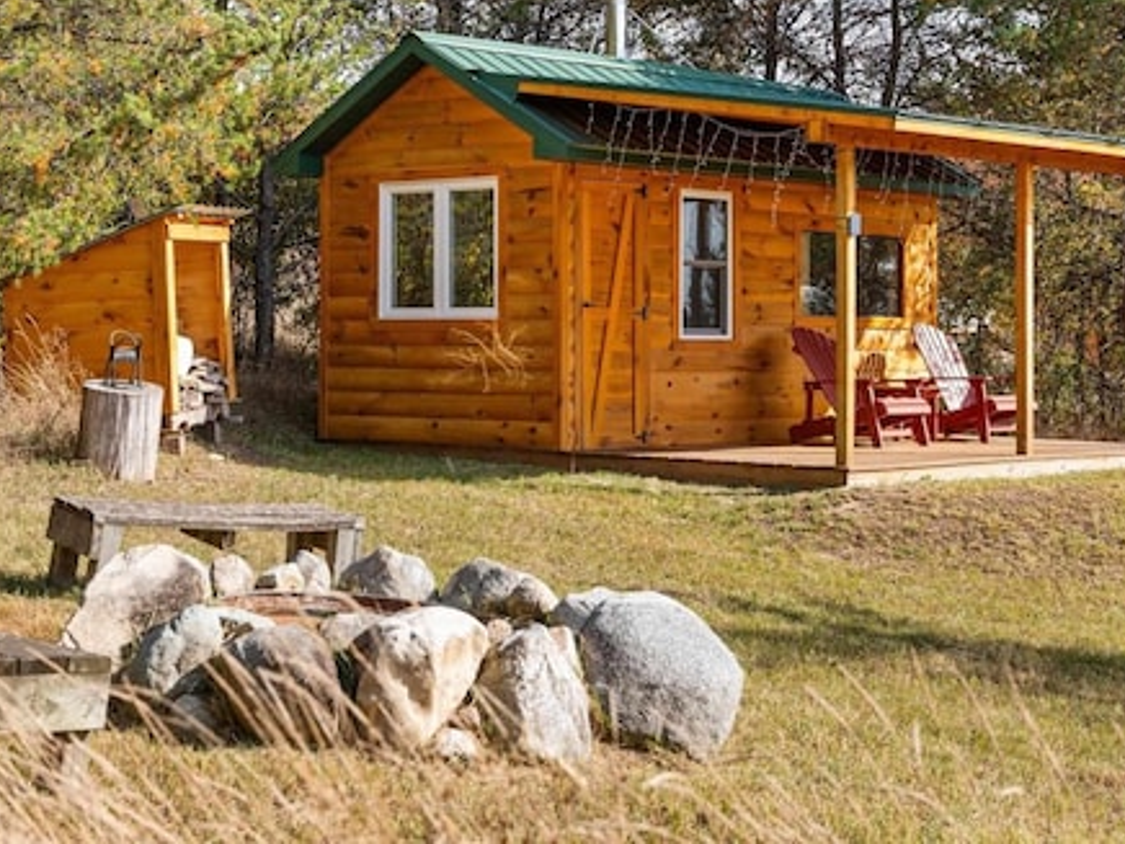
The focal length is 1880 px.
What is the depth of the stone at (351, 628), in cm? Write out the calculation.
Edges: (332, 650), (376, 612)
Physical size ≈ 19.1 cm
Size in the image = √((376 - 332)² + (650 - 612)²) = 58 px
Depth = focal length × physical size / size in the image = 1880 × 19.1 / 58 = 619.1 cm
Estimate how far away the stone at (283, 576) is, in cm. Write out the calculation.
Edges: (255, 583), (306, 583)
Physical size ≈ 19.7 cm
Size in the image = 306 - 255 = 51 px
Depth = focal length × physical size / size in the image = 1880 × 19.7 / 51 = 726.2 cm
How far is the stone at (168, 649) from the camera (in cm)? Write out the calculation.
Edges: (127, 687), (221, 608)
Physical size ≈ 38.9 cm
Size in the image = √((221 - 127)² + (687 - 608)²) = 123 px
Depth = focal length × physical size / size in the image = 1880 × 38.9 / 123 = 594.6 cm
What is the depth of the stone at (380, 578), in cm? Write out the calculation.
Edges: (340, 574), (435, 591)
Physical size ≈ 37.8 cm
Size in the image = √((435 - 340)² + (591 - 574)²) = 97 px
Depth = focal length × physical size / size in the image = 1880 × 37.8 / 97 = 732.6 cm
